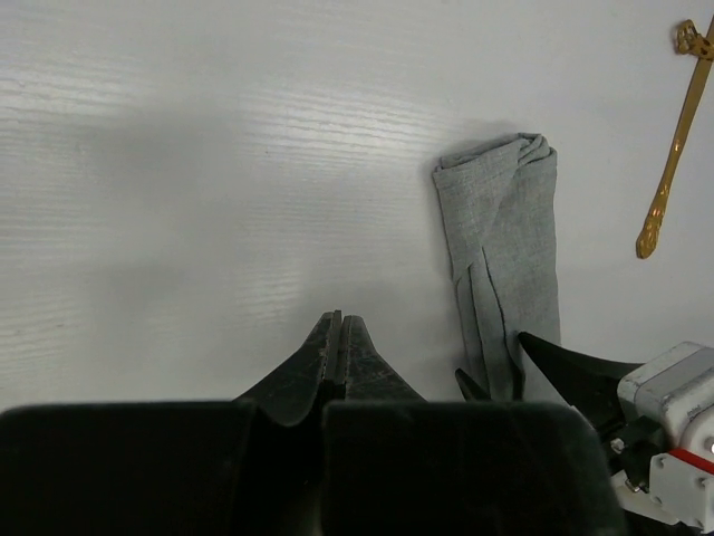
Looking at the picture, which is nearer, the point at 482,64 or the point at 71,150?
the point at 71,150

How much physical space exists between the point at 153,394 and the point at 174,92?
15.7 cm

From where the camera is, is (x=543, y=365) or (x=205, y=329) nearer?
(x=205, y=329)

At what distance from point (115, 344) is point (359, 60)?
0.652ft

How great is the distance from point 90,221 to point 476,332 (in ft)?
0.826

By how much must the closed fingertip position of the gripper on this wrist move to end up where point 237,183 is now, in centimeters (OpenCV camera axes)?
(-5.9, -6.4, 7.8)

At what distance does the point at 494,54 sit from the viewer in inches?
10.98

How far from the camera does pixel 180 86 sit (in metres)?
0.204

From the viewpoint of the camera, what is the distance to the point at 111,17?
18.6 cm

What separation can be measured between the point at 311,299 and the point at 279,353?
38 millimetres

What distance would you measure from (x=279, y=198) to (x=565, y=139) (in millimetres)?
225

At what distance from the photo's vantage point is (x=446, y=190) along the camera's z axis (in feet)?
0.910

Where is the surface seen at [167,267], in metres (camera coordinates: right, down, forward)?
(-0.099, -0.004, 0.223)

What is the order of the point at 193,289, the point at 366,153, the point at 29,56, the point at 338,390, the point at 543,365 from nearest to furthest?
the point at 338,390 → the point at 29,56 → the point at 193,289 → the point at 366,153 → the point at 543,365

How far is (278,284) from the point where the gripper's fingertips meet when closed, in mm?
112

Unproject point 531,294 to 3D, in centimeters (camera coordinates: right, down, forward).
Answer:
(13.0, 1.5, 32.9)

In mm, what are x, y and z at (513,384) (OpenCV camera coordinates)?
(121, 87, 344)

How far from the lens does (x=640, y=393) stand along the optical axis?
0.213 meters

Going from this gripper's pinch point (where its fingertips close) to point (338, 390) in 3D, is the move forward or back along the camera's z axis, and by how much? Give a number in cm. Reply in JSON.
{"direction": "back", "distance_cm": 6.7}

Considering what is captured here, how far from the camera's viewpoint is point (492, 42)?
276 mm

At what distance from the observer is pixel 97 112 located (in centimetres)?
19.2

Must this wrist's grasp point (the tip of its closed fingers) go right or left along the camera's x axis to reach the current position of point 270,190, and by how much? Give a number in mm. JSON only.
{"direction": "left", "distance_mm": 43}

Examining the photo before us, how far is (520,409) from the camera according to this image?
0.112 ft

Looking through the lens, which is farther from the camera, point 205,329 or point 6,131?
point 205,329

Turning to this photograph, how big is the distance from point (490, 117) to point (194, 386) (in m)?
0.251

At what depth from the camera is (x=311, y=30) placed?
0.737 feet

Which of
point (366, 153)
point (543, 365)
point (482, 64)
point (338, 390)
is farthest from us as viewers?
point (543, 365)
